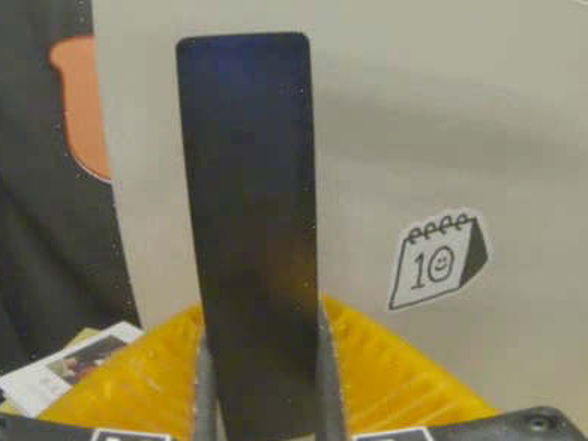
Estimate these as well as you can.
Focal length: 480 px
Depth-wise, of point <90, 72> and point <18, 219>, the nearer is point <90, 72>.
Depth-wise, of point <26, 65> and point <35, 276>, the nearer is point <26, 65>.
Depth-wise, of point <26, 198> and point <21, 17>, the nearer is point <21, 17>.
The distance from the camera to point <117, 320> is 94.0 centimetres.
